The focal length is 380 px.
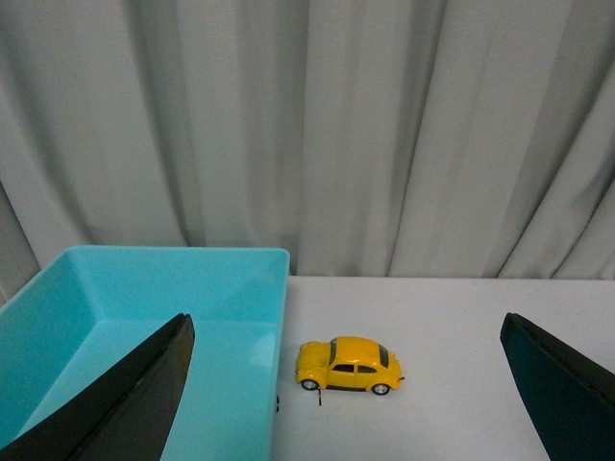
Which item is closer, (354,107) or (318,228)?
(354,107)

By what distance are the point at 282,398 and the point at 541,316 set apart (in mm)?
342

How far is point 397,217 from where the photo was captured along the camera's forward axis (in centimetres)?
49.2

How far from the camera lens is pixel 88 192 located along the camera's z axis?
47.9 cm

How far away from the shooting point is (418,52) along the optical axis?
388 millimetres

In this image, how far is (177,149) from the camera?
1.478 feet

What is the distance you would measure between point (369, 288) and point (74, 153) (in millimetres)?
402

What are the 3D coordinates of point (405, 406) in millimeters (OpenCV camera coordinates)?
(95, 165, 369)

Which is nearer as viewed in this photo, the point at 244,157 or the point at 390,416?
the point at 390,416

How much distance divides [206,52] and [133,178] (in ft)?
0.568

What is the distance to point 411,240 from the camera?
500 mm

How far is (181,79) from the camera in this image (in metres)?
0.405

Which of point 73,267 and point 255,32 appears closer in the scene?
point 255,32

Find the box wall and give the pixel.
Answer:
[271, 316]

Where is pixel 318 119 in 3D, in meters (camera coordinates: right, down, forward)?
(0.012, -0.122, 0.402)

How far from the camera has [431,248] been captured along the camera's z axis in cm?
50.6

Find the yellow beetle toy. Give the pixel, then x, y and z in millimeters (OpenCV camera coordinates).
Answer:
[347,365], at (38, 123, 365)

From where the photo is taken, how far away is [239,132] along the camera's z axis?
413 millimetres

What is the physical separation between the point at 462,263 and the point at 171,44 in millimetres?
442

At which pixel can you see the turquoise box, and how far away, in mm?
[144, 316], 455 mm
